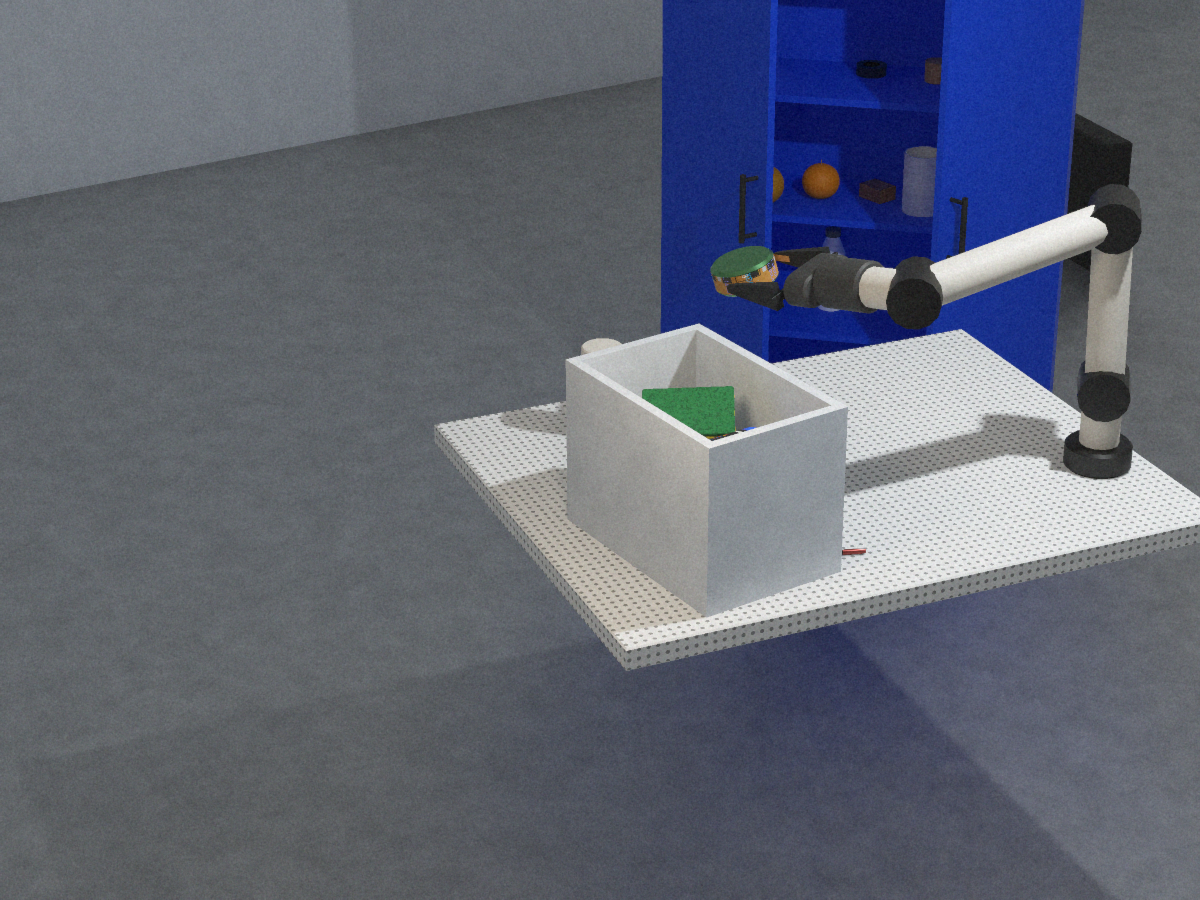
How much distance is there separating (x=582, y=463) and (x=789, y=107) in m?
1.919

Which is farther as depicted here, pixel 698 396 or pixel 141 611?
pixel 141 611

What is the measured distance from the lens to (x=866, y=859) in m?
3.636

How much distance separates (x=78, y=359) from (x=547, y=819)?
200.1cm

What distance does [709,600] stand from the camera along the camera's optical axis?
9.517 ft

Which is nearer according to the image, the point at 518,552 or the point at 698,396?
the point at 698,396

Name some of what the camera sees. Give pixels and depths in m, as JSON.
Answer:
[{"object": "can", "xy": [744, 267], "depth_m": 3.209}]

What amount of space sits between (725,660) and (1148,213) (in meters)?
2.383

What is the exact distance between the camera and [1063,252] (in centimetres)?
307.1

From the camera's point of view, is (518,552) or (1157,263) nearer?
(518,552)

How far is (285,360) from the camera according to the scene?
526.7 centimetres

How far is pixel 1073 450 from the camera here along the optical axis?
3231 millimetres

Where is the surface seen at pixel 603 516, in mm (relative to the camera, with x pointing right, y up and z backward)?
(4, -82, -3055)

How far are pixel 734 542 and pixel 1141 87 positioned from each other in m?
4.404

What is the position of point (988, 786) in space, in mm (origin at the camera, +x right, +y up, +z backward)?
(594, -515, -3805)

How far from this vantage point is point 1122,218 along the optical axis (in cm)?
307.5

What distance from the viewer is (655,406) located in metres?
3.010

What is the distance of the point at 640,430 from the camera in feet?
9.611
